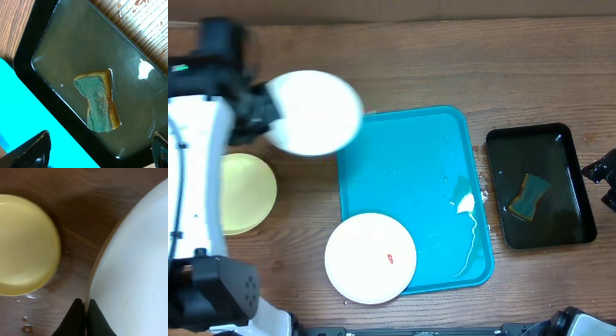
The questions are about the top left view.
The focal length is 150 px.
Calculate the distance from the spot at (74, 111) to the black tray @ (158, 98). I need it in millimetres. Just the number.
158
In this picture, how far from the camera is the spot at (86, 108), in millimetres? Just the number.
277
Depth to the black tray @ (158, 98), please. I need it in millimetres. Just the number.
199
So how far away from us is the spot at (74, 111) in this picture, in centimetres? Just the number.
29.5
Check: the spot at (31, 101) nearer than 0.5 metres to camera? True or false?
True
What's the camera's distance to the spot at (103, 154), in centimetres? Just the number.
26.9
